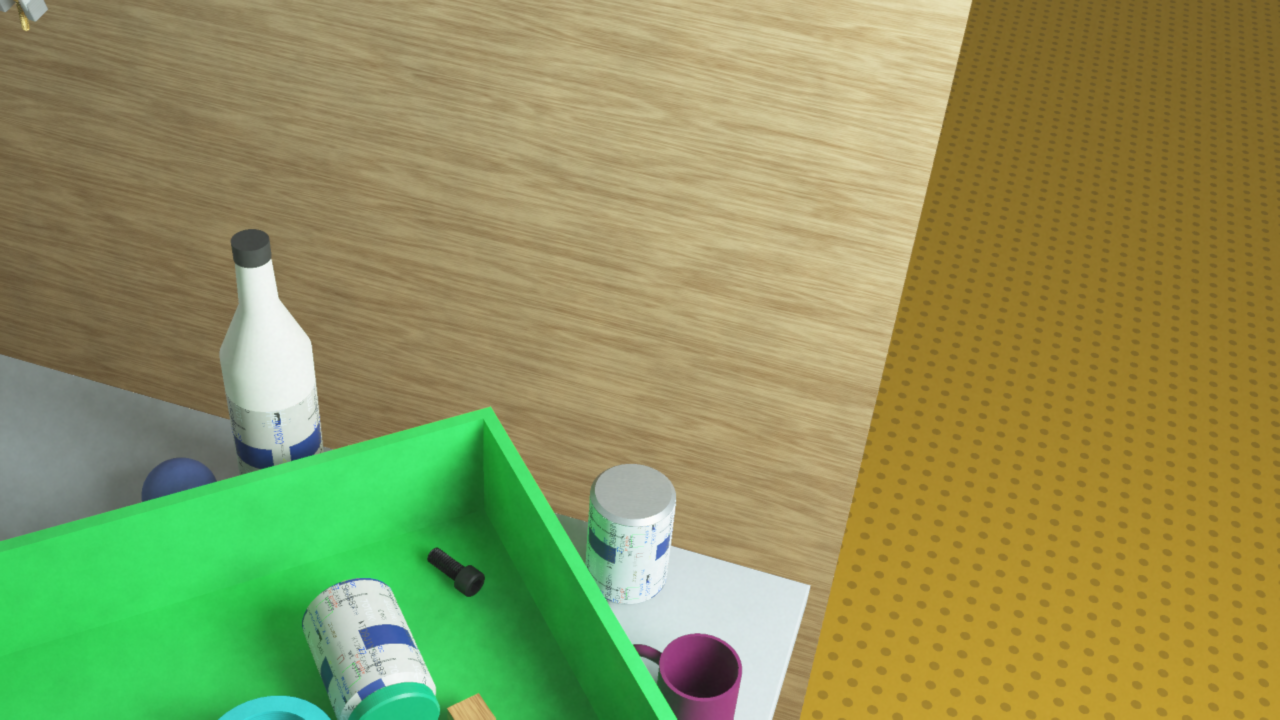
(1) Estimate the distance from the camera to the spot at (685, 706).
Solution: 107 cm
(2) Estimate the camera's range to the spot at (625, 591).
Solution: 122 cm
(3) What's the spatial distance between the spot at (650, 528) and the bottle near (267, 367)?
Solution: 35 cm
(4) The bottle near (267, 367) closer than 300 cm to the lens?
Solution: Yes
